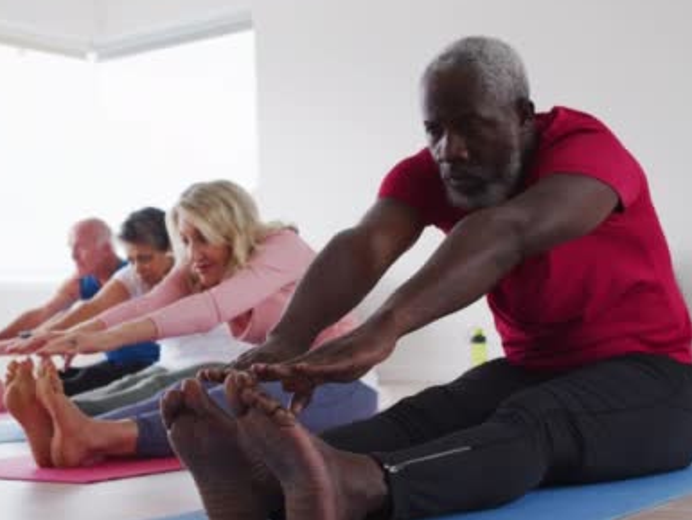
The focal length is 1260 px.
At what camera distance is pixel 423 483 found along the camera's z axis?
5.77 feet

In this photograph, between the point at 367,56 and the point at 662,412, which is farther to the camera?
the point at 367,56

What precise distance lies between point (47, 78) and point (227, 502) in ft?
22.0

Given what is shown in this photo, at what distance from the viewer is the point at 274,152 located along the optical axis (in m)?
7.44

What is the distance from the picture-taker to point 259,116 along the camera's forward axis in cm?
753

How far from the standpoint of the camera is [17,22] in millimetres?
7576

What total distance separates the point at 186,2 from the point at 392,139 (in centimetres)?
175

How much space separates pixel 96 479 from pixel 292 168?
478 centimetres

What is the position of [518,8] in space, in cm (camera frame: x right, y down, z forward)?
(88, -128, 640)

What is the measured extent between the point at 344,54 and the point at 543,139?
5158mm

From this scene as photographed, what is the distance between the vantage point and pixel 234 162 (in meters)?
7.81

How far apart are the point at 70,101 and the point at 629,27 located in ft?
12.5

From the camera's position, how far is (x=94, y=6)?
819cm

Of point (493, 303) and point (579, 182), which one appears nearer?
point (579, 182)

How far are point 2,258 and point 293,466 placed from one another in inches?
251

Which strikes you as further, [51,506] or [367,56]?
[367,56]

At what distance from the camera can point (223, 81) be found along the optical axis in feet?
25.7

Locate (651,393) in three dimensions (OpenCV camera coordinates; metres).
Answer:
(0.50, 0.22, 2.07)

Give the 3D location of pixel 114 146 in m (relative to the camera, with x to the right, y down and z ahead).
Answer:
(-1.53, -0.75, 8.25)

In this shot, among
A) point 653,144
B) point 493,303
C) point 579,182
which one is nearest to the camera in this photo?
point 579,182

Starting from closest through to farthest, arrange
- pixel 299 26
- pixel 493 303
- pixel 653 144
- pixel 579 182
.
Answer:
pixel 579 182, pixel 493 303, pixel 653 144, pixel 299 26

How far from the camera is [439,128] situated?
1900mm

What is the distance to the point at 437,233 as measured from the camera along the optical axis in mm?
6694
